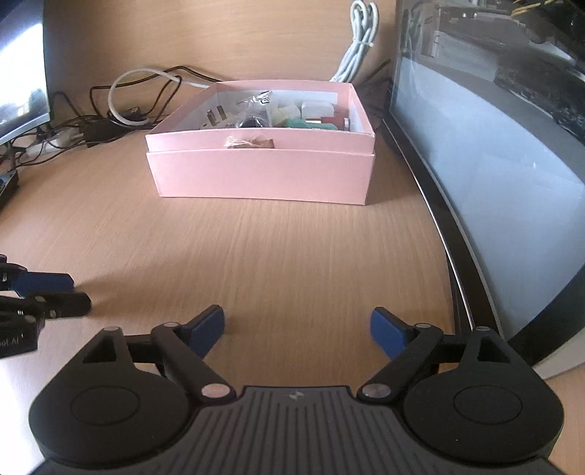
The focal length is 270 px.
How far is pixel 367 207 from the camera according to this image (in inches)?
9.28

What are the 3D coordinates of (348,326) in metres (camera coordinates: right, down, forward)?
(0.031, 0.048, 0.158)

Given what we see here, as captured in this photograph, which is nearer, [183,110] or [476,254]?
[476,254]

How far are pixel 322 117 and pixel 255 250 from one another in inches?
8.79

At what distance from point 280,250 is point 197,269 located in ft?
0.204

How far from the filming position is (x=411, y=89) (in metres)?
0.251

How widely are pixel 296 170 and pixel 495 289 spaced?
169mm

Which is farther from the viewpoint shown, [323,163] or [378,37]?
[378,37]

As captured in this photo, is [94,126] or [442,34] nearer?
[442,34]

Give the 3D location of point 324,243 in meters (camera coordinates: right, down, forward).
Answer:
(0.021, -0.003, 0.205)

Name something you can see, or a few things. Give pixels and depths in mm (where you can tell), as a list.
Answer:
- bundled white cable (360,44)
- pink box (261,175): 222 mm
- curved monitor (493,164): 127 mm

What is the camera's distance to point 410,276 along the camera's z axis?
183mm

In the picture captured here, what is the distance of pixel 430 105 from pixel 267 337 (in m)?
0.241

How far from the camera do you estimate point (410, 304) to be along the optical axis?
0.167m

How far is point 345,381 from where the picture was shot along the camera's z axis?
134 millimetres

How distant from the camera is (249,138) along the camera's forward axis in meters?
0.199

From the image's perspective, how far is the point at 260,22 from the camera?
12.21 inches

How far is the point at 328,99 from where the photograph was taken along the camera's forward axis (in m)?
0.338
